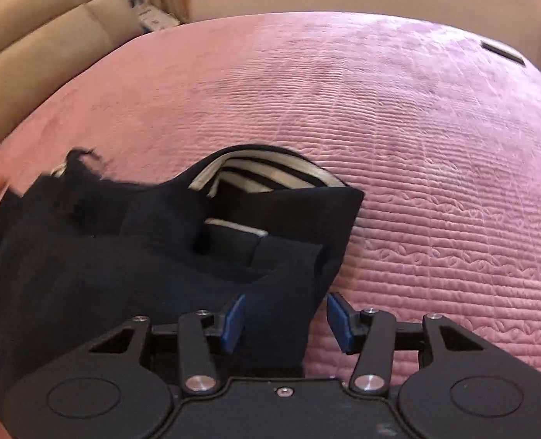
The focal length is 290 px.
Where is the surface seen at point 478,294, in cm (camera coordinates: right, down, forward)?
(17.5, 6.3, 19.2)

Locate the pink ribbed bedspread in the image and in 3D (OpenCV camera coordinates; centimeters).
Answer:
[438, 191], at (17.9, -3.2, 27.2)

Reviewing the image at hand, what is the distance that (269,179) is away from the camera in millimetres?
264

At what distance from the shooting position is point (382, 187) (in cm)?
28.6

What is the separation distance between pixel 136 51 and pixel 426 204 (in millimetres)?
1211

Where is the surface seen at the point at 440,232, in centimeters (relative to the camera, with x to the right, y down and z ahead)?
(16.0, 1.1, 23.8)

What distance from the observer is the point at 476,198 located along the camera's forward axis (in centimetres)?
25.8

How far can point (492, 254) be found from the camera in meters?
0.212

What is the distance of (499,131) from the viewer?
1.088 ft

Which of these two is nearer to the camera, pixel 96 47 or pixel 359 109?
pixel 359 109

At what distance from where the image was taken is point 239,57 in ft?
2.045

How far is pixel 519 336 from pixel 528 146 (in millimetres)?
322

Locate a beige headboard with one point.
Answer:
[31, 56]

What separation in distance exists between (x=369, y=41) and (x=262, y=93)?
399mm

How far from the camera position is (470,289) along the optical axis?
0.197 metres

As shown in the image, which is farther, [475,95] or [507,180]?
[475,95]

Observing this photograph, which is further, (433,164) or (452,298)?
(433,164)

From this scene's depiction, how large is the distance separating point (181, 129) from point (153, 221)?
242mm

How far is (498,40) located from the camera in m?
1.044
